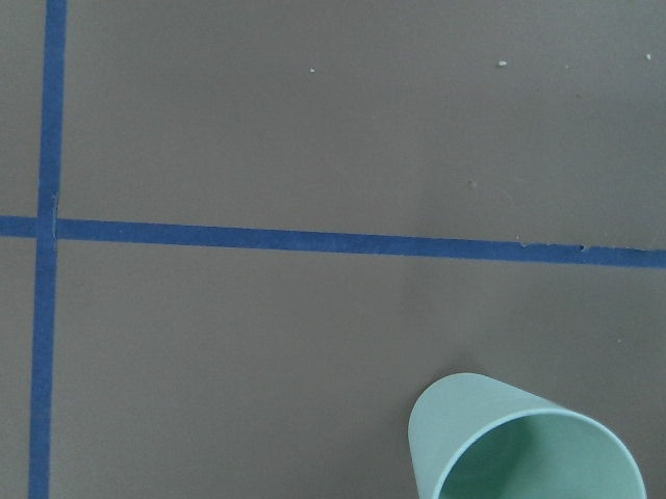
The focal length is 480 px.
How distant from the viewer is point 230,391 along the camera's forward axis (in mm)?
241

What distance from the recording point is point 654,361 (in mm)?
250

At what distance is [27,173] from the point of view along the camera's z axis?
0.232 meters

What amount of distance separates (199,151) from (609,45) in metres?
0.212

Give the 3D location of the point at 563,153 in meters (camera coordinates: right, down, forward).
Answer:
(0.117, -0.050, 0.244)

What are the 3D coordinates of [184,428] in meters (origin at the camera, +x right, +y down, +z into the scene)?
(-0.074, 0.089, 0.241)

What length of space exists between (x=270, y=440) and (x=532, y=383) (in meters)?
0.137

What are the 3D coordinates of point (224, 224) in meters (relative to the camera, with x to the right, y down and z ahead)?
(-0.054, -0.014, 0.238)

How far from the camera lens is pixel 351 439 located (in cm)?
24.5

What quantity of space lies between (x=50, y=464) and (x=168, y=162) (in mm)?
161

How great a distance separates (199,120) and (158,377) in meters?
0.129

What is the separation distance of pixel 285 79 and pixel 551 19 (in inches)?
5.37

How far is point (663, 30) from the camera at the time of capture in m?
0.244

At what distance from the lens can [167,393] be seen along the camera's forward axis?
240 mm

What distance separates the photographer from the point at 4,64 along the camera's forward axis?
0.754 feet

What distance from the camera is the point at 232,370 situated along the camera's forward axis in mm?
241

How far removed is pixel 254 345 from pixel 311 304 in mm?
35

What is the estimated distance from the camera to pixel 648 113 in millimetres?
245
